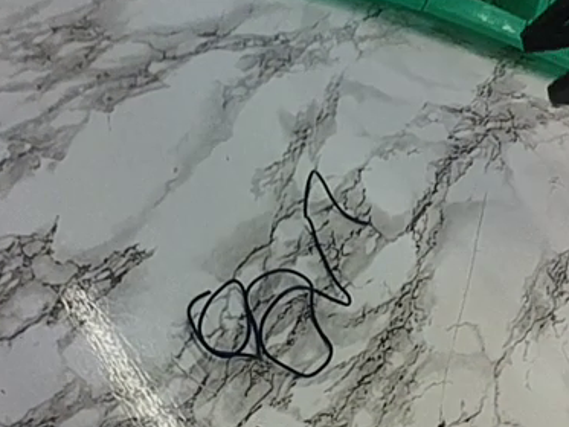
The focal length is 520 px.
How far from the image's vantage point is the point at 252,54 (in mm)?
369

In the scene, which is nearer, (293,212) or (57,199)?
(57,199)

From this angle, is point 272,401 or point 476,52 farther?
point 476,52

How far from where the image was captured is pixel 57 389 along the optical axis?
230mm

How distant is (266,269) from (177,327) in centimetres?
6.1

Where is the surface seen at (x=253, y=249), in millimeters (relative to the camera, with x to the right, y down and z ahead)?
(-17, 20, 294)

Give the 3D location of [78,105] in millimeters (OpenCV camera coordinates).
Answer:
(-133, -67, 309)

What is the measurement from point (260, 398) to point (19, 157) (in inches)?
7.68

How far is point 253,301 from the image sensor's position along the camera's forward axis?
27.9 cm

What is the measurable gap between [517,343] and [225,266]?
0.194 metres

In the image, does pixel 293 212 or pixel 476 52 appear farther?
pixel 476 52

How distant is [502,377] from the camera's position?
29.1 centimetres

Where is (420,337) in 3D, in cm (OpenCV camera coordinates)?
(7.9, 7.4, 29.2)

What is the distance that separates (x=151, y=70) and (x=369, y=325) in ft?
0.719

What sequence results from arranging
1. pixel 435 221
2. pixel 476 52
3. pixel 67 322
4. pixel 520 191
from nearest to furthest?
pixel 67 322
pixel 435 221
pixel 520 191
pixel 476 52

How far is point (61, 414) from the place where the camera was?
0.737 feet

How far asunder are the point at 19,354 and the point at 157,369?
7.2 centimetres

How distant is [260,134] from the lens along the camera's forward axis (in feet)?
1.096

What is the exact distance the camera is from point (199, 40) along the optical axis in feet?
1.188

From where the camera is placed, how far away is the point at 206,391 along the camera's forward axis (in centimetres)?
24.9

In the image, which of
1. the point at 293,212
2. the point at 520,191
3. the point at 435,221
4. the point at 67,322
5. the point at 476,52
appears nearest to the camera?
the point at 67,322

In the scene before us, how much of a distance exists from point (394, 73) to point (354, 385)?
25.0 centimetres

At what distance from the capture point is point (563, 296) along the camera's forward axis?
334 millimetres
